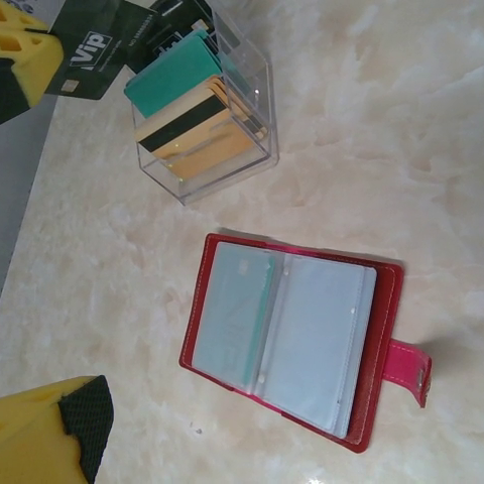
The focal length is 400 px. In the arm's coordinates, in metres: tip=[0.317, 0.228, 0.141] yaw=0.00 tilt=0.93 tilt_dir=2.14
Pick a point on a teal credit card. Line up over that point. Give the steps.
Teal credit card: pixel (233, 330)
Spot straight below the gripper: (456, 378)
Error right in the image ≈ -0.143 m
Error up in the image ≈ 0.030 m
Image right, in the arm's axes = (cos(yaw), sin(yaw)) = (cos(0.00), sin(0.00)) = (1.000, 0.000)
Image up, in the arm's axes = (-sin(yaw), cos(yaw)) = (0.000, 1.000)
Move = error right × image right + error up × image up = -0.143 × (1.000, 0.000) + 0.030 × (0.000, 1.000) = (-0.143, 0.030) m
Goal = tip + move = (0.317, 0.228) + (-0.143, 0.030) = (0.174, 0.258) m
Distance to move = √((-0.143)² + 0.030²) = 0.146 m
Lined up to begin with (within 0.02 m)? 0.146 ≥ 0.02, so no
